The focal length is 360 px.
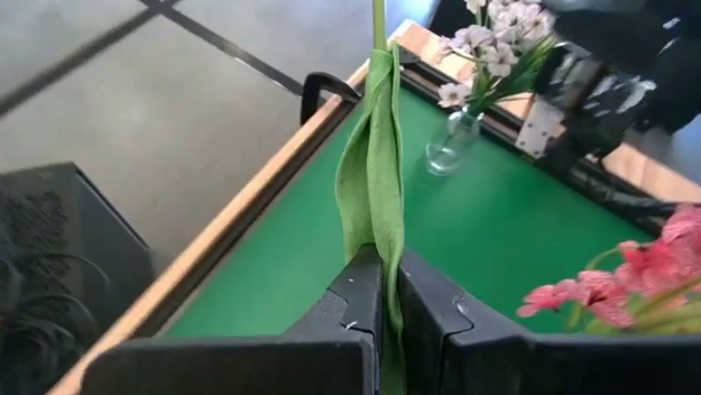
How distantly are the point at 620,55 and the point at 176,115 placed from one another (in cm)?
164.7

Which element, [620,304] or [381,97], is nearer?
[381,97]

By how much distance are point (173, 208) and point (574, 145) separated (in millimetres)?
1301

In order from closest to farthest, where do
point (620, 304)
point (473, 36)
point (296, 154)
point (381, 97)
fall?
1. point (381, 97)
2. point (620, 304)
3. point (473, 36)
4. point (296, 154)

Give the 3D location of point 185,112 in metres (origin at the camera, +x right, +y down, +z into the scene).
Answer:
(-0.716, -0.367, 1.576)

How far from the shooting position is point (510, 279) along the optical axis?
1.812 feet

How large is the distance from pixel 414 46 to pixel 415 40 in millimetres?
19

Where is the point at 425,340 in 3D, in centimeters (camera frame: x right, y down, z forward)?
(1.4, 2.7, 6.8)

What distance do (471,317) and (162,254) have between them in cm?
141.5

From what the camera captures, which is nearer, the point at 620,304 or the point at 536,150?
the point at 620,304

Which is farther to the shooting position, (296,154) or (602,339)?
(296,154)

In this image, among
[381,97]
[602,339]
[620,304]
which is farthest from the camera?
[620,304]

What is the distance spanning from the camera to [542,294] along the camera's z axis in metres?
0.215

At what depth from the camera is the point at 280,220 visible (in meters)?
0.529

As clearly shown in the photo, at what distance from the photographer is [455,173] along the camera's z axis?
0.627 m

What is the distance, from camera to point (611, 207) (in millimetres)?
642

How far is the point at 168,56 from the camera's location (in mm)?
1699

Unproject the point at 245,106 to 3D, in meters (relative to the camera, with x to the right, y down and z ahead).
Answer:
(-0.479, -0.415, 1.651)

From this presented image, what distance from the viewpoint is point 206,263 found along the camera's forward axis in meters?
0.475

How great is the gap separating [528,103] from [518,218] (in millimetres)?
266

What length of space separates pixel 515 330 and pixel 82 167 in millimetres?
1692

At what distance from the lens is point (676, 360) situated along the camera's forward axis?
3.4cm

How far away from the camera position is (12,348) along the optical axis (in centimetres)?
59.5
